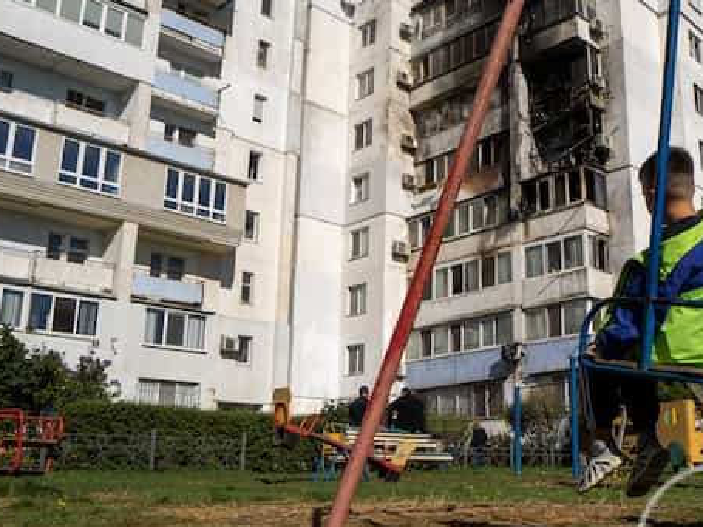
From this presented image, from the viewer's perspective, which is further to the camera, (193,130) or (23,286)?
(193,130)

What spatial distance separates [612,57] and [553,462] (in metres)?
19.2

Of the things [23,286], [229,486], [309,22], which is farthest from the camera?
[309,22]

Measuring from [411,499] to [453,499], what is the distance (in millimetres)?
536

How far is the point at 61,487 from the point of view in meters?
15.3

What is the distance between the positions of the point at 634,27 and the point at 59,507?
3787 centimetres

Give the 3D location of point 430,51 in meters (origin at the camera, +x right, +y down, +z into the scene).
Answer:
(4.43, -11.84, 49.34)

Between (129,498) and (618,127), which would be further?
(618,127)

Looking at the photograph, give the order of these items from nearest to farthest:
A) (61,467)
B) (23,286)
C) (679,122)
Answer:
(61,467) < (23,286) < (679,122)

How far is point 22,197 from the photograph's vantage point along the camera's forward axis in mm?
35350

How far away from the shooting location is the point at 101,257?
3895cm

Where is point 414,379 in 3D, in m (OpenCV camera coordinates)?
(3.22, 5.68, 45.21)

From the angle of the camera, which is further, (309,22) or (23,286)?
(309,22)

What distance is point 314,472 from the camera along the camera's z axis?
25.5 meters

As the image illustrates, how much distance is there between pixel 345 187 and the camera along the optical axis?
49688 millimetres

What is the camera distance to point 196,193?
41.3 meters

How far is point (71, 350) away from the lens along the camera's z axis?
36.1 m

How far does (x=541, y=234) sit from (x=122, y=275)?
18380mm

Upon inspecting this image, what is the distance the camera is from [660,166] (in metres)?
6.67

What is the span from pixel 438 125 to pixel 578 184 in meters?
10.9

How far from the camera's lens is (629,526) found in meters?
8.81

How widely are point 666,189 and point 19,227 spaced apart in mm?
34033

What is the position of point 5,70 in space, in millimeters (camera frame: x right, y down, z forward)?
(-14246, -8051, 37923)
